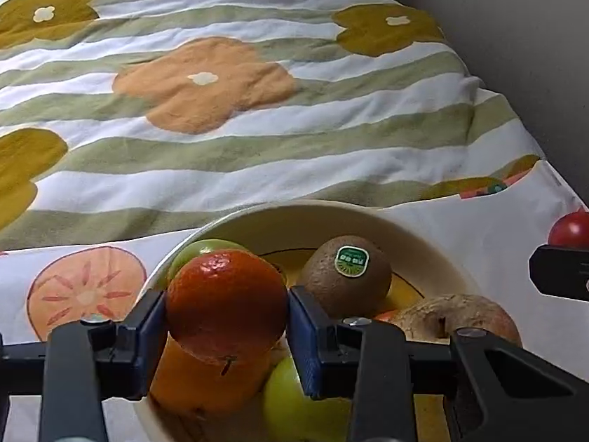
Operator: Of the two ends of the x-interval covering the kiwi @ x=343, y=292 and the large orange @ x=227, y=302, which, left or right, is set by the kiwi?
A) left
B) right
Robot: B
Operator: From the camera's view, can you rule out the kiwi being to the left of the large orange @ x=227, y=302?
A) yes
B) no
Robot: A
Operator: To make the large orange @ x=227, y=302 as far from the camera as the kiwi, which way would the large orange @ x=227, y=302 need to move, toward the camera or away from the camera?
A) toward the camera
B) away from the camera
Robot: B
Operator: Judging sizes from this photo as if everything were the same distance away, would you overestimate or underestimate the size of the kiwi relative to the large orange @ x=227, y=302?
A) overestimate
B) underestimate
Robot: B
